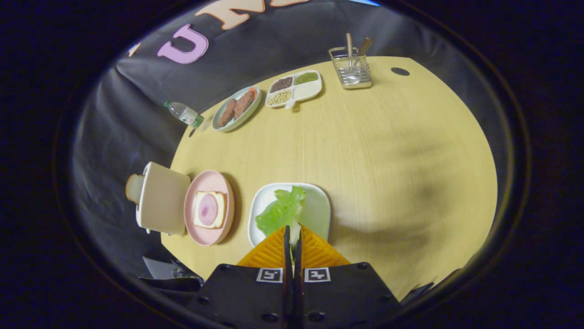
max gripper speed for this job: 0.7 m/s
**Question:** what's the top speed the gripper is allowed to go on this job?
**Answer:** the gripper's top speed is 0.7 m/s.

**Question:** Please determine whether the white tray seen at (320, 205) is closer to the camera than the pink plate seen at (200, 183).
**Answer:** Yes.

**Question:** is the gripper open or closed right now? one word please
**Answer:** closed

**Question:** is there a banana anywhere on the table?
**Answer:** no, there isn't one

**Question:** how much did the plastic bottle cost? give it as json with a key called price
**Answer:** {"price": "can't tell from the photo"}

